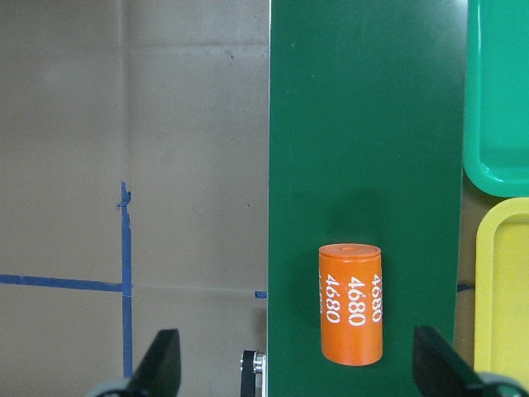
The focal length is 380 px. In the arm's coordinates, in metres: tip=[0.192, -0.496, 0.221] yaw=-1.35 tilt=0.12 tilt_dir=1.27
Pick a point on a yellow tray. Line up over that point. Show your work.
Yellow tray: at (502, 240)
Going straight down, the gripper lands at: (301, 265)
Gap right in the image ≈ 0.185 m
Gap up in the image ≈ 0.011 m
Image right, in the arm's axes = (cos(yaw), sin(yaw)) = (cos(-1.35), sin(-1.35)) = (0.219, -0.976)
Image up, in the arm's axes = (-sin(yaw), cos(yaw)) = (0.976, 0.219)
Move = gap right × image right + gap up × image up = 0.185 × (0.219, -0.976) + 0.011 × (0.976, 0.219) = (0.051, -0.178) m
New position = tip + move = (0.192, -0.496) + (0.051, -0.178) = (0.243, -0.674) m
Distance to move = √(0.051² + (-0.178)²) = 0.185 m
Lined up before the move (within 0.02 m)? 0.185 ≥ 0.02, so no
